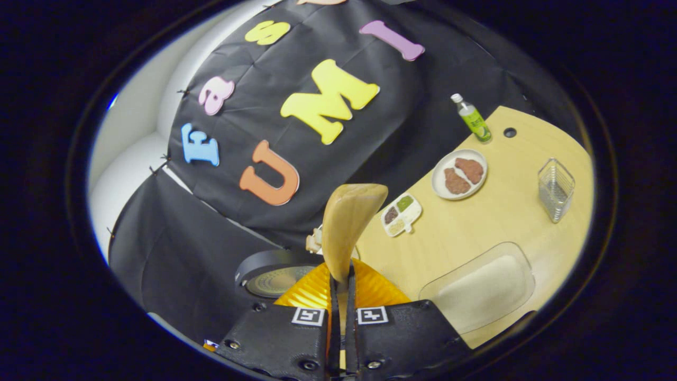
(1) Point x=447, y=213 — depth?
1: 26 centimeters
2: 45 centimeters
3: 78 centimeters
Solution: 2
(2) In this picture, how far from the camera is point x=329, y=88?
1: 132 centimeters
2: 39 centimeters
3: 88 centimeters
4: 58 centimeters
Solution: 4
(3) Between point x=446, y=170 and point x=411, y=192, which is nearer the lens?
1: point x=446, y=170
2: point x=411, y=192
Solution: 1
